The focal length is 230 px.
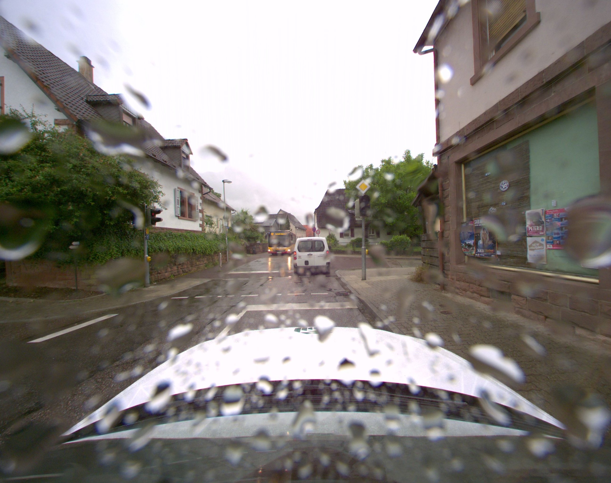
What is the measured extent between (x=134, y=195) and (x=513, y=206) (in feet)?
33.7

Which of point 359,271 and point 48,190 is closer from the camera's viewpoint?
point 48,190

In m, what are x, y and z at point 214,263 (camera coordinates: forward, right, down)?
(15.41, -6.39, 1.57)

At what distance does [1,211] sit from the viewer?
567 centimetres

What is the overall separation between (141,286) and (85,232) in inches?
97.5

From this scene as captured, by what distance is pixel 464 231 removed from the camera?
5.30m

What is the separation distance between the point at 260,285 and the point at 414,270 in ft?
17.7

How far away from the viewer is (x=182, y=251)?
11816 millimetres

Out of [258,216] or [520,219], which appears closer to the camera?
[520,219]

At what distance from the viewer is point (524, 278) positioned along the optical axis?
3718 millimetres

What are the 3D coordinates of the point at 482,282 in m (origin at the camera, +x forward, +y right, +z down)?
(4.59, 3.47, 0.83)

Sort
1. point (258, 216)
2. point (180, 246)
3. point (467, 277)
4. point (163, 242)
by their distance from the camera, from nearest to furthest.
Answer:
point (467, 277)
point (163, 242)
point (180, 246)
point (258, 216)

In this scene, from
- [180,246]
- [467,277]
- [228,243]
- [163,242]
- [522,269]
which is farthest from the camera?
[228,243]

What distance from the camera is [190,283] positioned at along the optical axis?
9.49m

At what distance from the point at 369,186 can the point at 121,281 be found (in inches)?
372

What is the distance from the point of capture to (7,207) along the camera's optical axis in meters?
5.52

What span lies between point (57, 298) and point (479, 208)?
1126 centimetres

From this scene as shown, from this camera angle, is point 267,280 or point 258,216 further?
point 258,216

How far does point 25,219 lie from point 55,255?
198 cm

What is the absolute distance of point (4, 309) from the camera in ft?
18.6

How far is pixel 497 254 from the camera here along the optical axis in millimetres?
4565

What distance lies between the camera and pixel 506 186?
4.27 m

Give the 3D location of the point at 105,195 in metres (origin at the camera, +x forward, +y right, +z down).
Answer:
(6.58, -5.88, -1.27)
